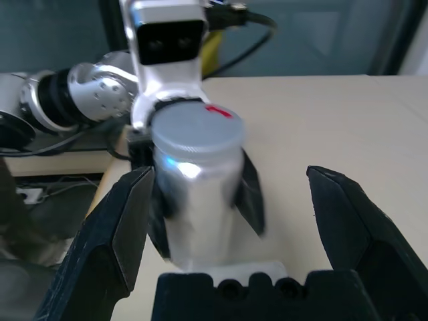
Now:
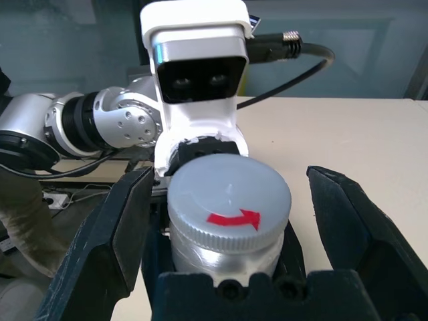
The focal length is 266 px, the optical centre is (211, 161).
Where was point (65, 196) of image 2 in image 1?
[40, 190]
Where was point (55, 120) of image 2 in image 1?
[30, 96]
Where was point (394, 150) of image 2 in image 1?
[354, 120]
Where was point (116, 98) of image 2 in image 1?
[90, 71]
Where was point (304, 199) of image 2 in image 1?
[274, 166]
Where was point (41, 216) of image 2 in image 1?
[16, 209]
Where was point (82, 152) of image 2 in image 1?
[59, 126]
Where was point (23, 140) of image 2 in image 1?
[0, 116]
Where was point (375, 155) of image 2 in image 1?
[337, 124]
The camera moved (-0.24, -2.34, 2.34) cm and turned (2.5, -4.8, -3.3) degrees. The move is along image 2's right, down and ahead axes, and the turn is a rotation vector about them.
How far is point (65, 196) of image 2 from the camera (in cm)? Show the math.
Match in image 1: (40, 190)
Lens distortion: small
Without the rotation = (40, 190) rotated by (-2.5, 4.8, 3.3) degrees = (68, 191)
Parallax in y = 191 - 196 = -5 px, too small to triangulate
Estimated depth ≈ 133.0 cm
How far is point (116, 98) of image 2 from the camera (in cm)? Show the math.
Match in image 1: (90, 71)
Lens distortion: small
Without the rotation = (90, 71) rotated by (-2.5, 4.8, 3.3) degrees = (122, 81)
Parallax in y = 81 - 98 = -17 px
Pixels from centre = 81 - 161 = -80 px
Depth = (focal length * move down - pixels from centre * move ahead) / parallax = (266 * (-2.34) - (-80) * 2.34) / (-17) = (-622.44 - (-187.2)) / (-17) = -435.24 / (-17) = 25.6 cm
